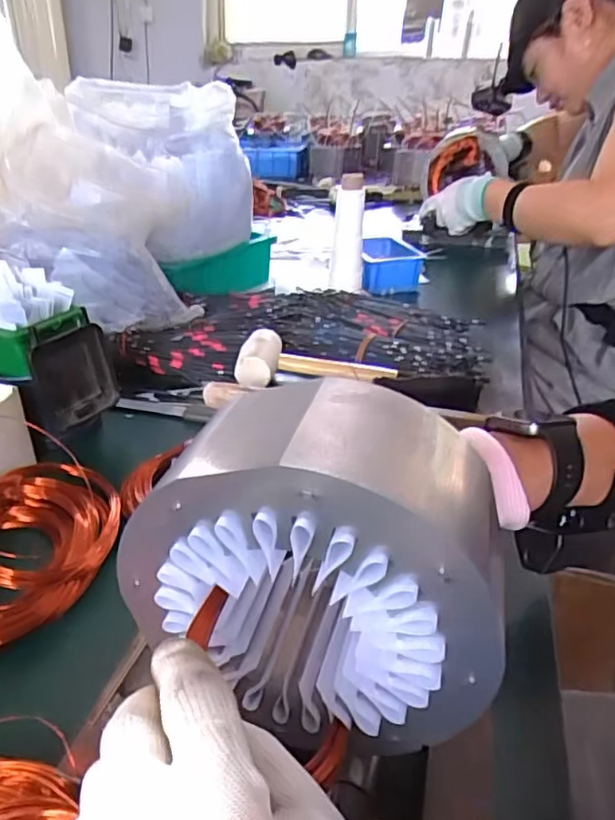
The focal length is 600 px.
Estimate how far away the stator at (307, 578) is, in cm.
24.2
